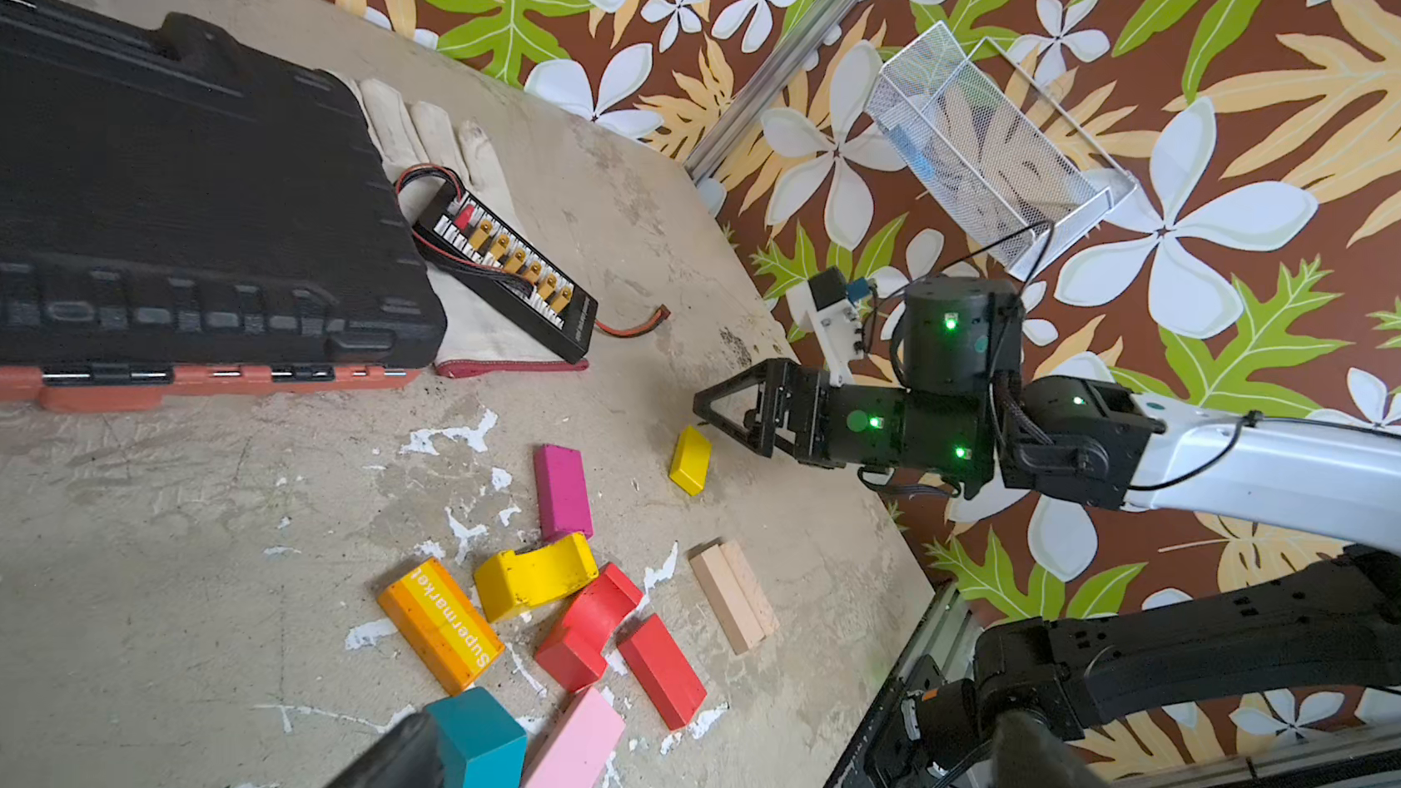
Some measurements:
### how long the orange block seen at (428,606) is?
2.2 inches.

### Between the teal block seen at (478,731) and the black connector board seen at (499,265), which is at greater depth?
The black connector board.

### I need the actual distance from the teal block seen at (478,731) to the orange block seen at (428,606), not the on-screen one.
2.4 inches.

